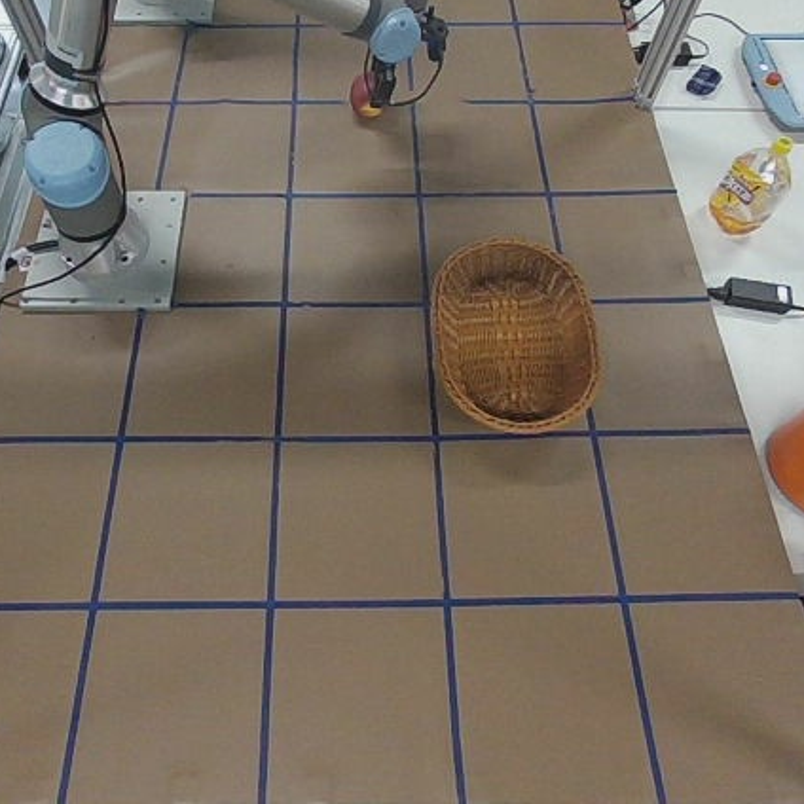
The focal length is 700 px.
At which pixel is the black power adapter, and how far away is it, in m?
(753, 294), 1.252 m
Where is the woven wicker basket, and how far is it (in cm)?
(516, 336), 112.7 cm
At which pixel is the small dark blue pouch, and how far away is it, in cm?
(704, 82), 152.0 cm
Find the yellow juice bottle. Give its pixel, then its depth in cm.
(753, 184), 125.7 cm
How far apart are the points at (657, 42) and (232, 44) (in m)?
0.857
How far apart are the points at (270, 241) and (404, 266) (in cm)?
24.4
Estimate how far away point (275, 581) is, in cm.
95.9
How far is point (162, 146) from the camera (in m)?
1.355
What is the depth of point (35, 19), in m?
1.235
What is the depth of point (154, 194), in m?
1.281
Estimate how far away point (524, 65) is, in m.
1.468
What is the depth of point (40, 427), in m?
1.069
